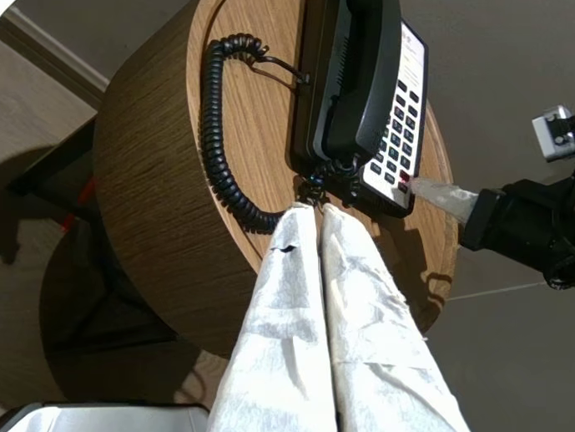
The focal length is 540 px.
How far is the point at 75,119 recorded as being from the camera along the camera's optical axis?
108.7 centimetres

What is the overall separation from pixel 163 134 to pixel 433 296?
0.350 meters

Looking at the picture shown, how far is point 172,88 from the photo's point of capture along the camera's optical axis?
43.6 centimetres

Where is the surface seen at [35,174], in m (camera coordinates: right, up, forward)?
(-0.422, 0.070, 0.894)

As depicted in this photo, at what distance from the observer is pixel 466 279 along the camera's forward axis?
4.307ft

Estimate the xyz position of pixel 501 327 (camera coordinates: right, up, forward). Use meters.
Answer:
(0.507, -0.265, 1.298)

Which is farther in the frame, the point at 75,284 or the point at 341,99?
the point at 75,284

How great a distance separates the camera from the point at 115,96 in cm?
51.3

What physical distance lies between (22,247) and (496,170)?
0.850 meters

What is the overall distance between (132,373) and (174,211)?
0.714 m

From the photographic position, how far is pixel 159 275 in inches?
19.15

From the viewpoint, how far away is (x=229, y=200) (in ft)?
1.345

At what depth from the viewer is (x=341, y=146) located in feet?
1.543

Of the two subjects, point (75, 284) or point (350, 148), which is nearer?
point (350, 148)

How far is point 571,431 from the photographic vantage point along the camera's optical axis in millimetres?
1093

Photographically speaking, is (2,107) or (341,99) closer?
(341,99)

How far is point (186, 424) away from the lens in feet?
2.473

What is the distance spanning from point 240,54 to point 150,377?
30.78 inches

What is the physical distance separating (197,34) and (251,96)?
0.224ft

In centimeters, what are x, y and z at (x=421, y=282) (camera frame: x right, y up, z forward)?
(14.8, -7.4, 60.7)

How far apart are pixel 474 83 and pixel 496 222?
1.386ft
